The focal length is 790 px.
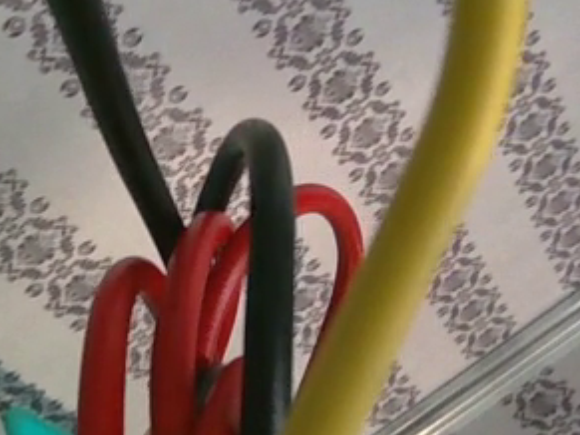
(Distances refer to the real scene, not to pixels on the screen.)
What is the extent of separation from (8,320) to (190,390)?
1.972 ft

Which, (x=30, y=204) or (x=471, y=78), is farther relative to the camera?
(x=30, y=204)

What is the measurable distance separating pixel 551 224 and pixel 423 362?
202 mm

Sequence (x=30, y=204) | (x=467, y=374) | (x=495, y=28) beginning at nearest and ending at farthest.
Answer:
1. (x=495, y=28)
2. (x=30, y=204)
3. (x=467, y=374)

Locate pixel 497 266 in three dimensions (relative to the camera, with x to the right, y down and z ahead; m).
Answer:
(0.217, 0.052, 0.862)

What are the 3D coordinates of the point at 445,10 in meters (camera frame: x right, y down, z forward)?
(0.122, -0.165, 0.646)

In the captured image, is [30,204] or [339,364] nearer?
[339,364]

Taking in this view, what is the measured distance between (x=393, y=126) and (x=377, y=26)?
0.10m

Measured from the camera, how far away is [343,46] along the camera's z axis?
24.46 inches

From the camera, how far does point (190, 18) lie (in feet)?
1.80

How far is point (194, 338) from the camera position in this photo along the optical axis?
74 millimetres

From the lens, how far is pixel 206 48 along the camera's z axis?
56.9cm

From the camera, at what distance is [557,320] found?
0.93 meters

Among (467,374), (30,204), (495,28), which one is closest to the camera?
(495,28)

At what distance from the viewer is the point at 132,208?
2.030 feet

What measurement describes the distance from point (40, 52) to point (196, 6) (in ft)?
0.37

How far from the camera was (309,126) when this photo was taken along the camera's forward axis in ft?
2.13

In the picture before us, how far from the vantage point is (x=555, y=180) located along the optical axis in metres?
0.82

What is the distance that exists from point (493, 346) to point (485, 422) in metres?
0.09

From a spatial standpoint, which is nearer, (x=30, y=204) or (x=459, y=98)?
(x=459, y=98)

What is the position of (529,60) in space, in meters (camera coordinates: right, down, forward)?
(0.207, -0.137, 0.716)

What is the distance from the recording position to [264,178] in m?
0.08

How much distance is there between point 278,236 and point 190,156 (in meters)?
0.55
